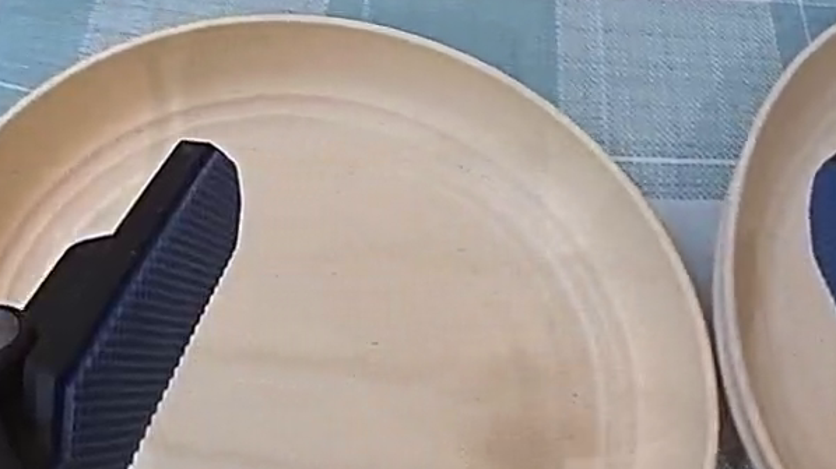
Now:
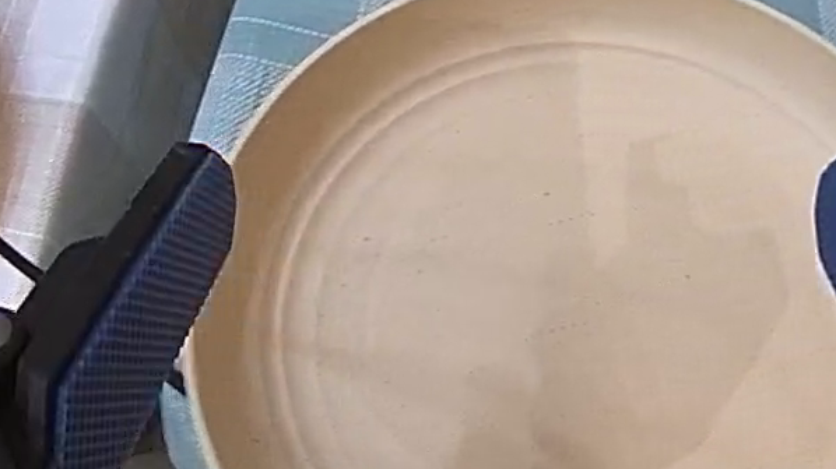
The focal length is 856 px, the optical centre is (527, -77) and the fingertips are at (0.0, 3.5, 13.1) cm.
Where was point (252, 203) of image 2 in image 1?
out of view
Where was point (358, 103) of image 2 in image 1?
[52, 166]
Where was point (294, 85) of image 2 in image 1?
out of view
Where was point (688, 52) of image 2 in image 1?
[386, 102]
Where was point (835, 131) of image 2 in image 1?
[544, 185]
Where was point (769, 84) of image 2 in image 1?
[472, 133]
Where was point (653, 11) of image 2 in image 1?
[347, 62]
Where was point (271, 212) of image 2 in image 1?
out of view
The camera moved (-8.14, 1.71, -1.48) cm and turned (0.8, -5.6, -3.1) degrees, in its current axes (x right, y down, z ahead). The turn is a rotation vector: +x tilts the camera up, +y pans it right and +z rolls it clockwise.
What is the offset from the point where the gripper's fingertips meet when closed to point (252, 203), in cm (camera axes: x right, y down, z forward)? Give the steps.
In image 1: out of view, so can't triangulate
Estimated depth ≈ 23.2 cm
Right of the camera ≈ -8.0 cm
Down from the camera ≈ 8.2 cm
Offset = (right, down, depth) − fingertips = (-8.0, 8.2, 23.2) − (0.0, 3.5, 13.1) = (-8.0, 4.7, 10.1) cm
Between the fingers? no
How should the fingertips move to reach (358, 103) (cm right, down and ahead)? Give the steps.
In image 1: (52, 166)
Lens distortion: too large to triangulate
Estimated depth ≈ 26.7 cm
Right of the camera ≈ -5.4 cm
Down from the camera ≈ 5.8 cm
Offset = (right, down, depth) − fingertips = (-5.4, 5.8, 26.7) − (0.0, 3.5, 13.1) = (-5.4, 2.3, 13.6) cm
Between the fingers? no
